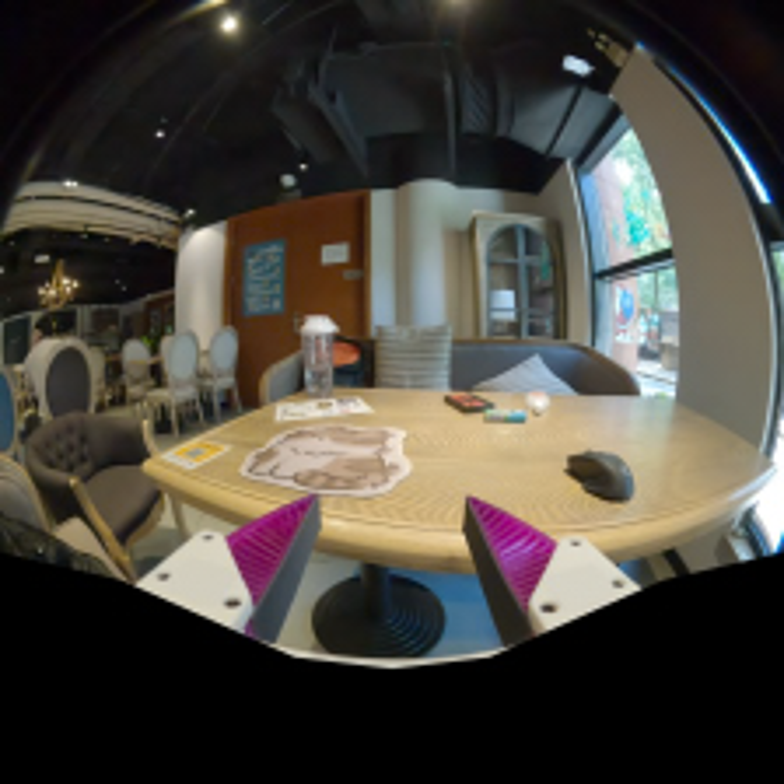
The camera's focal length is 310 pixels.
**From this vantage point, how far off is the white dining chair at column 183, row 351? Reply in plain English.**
The camera is 242.3 cm from the white dining chair at column 183, row 351.

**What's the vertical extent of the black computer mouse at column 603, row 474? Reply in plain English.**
Its top is 3.9 cm up.

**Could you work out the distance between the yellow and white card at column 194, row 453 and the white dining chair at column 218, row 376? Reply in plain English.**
Approximately 308.0 cm.

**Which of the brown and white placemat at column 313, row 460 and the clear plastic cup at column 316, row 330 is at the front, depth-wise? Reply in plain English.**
Going with the brown and white placemat.

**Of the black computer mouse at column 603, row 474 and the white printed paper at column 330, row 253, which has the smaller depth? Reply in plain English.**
The black computer mouse is nearer.

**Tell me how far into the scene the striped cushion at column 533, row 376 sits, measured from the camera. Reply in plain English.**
The striped cushion at column 533, row 376 sits about 149.8 cm away.

